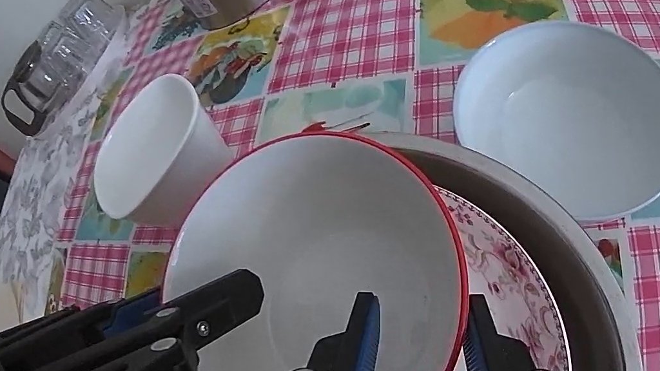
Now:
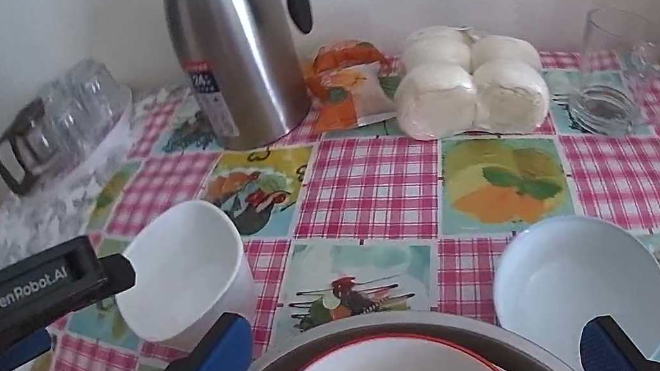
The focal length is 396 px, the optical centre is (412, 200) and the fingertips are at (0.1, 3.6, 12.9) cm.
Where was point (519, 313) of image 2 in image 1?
[495, 135]
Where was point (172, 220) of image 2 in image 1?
[142, 99]
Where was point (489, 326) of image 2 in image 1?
[446, 144]
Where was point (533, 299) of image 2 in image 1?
[515, 120]
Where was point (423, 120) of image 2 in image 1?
out of view
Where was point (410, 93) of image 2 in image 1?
out of view
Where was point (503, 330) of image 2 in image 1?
[462, 148]
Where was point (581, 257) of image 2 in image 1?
[570, 69]
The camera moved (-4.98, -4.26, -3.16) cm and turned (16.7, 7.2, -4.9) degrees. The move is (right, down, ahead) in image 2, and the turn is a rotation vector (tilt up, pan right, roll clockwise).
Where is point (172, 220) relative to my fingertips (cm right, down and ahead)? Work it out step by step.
In image 1: (142, 99)
Lens distortion: too large to triangulate
Estimated depth ≈ 27.9 cm
Right of the camera ≈ -19.5 cm
Down from the camera ≈ 1.7 cm
From the fingertips = (right, down, depth) - fingertips = (-19.5, 1.7, 27.9) - (0.1, 3.6, 12.9) = (-19.6, -1.9, 15.0) cm
Between the fingers? no
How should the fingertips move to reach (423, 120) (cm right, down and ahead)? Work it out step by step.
In image 1: out of view, so can't triangulate
Estimated depth ≈ 36.9 cm
Right of the camera = (x - centre x) × depth / focal length = (423 - 412) × 36.9 / 396 = 1.0 cm
Down from the camera = (y - centre y) × depth / focal length = (120 - 200) × 36.9 / 396 = -7.5 cm
From the fingertips = (right, down, depth) - fingertips = (1.0, -7.5, 36.9) - (0.1, 3.6, 12.9) = (0.9, -11.1, 24.0) cm
Between the fingers? no
